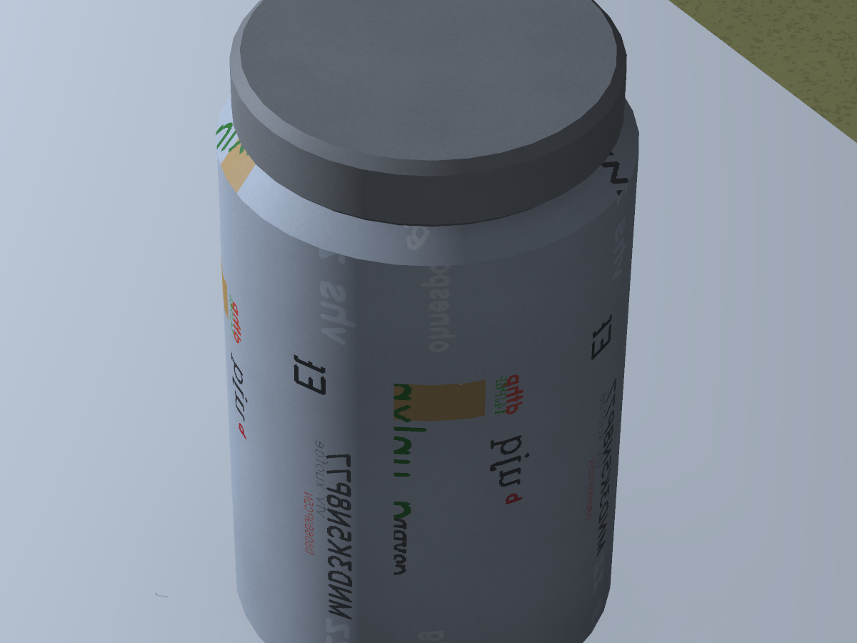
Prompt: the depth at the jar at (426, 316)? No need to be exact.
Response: The depth is 56 cm.

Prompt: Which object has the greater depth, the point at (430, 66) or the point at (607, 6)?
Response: The point at (607, 6) is deeper.

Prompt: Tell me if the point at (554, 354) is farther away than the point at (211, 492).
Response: no

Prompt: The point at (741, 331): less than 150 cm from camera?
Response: yes

